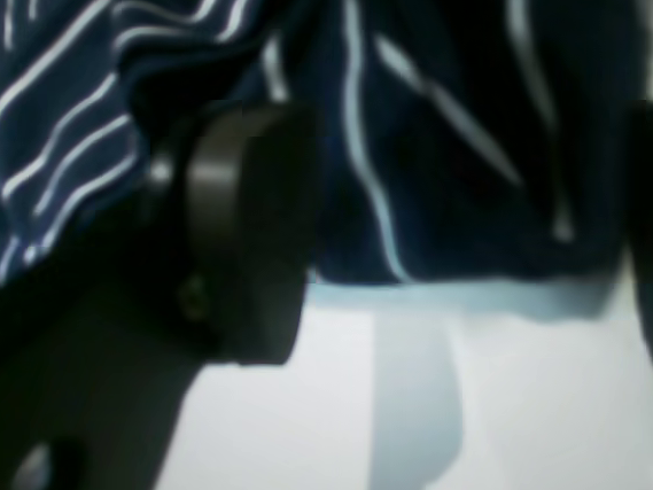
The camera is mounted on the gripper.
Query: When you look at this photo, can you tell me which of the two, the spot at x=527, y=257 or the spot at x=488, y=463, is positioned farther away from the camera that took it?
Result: The spot at x=488, y=463.
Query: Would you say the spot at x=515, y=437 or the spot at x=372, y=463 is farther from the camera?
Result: The spot at x=372, y=463.
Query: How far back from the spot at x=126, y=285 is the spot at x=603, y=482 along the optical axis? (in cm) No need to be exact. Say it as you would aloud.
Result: Three centimetres.
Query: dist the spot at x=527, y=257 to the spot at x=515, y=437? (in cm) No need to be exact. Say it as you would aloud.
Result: Four centimetres.
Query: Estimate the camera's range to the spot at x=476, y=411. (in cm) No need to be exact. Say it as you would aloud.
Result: Thirteen centimetres.
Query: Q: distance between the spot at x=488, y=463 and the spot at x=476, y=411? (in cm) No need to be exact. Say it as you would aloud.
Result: One centimetre.
